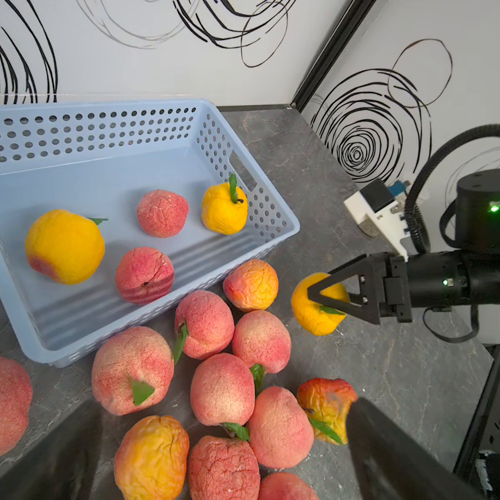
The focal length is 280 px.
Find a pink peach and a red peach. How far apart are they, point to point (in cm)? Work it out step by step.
Pink peach: pixel (222, 388), depth ≈ 26.1 cm
Red peach: pixel (133, 356), depth ≈ 24.4 cm
Offset across the image ≈ 8.4 cm
Depth offset = 26.1 - 24.4 = 1.7 cm
Distance = √(offset across the image² + depth offset²) = √(8.4² + 1.7²) = 8.6 cm
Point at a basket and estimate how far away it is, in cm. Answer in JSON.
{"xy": [33, 158], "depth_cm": 34.8}
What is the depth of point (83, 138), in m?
0.370
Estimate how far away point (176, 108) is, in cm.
42.6
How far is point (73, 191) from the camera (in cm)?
36.7
